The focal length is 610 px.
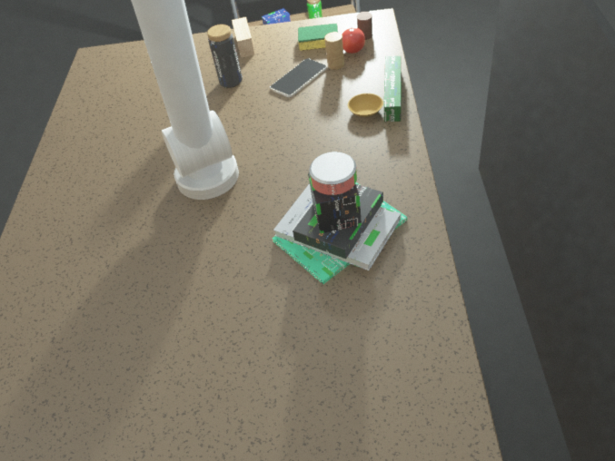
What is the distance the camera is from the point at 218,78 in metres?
1.590

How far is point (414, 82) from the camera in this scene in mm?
2661

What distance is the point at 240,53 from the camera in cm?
168.3

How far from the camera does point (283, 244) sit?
120.0 cm

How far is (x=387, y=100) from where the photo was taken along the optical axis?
1.414 metres

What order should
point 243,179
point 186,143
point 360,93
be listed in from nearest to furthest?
point 186,143 → point 243,179 → point 360,93

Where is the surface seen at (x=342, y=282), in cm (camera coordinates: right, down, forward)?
(6.6, 9.7, 113.3)

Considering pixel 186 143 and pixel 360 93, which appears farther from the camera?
pixel 360 93

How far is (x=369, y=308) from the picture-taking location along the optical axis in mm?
1088

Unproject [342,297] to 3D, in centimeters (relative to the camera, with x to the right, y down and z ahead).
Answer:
(6.3, 12.2, 111.1)

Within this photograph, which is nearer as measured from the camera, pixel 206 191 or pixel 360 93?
pixel 206 191

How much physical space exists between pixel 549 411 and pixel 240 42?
1.293 m

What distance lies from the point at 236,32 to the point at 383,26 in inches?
16.20

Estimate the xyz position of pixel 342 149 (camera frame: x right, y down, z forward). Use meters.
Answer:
(0.078, -0.185, 1.385)

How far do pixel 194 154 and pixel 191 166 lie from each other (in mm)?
28

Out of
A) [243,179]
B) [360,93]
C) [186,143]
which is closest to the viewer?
[186,143]

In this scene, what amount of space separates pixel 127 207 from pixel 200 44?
65.8cm

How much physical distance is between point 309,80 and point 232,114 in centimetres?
22.1

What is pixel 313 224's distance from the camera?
1.163 metres

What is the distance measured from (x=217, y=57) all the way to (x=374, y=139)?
0.462 meters

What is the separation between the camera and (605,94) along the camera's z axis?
1142 millimetres

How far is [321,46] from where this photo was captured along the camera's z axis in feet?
5.479
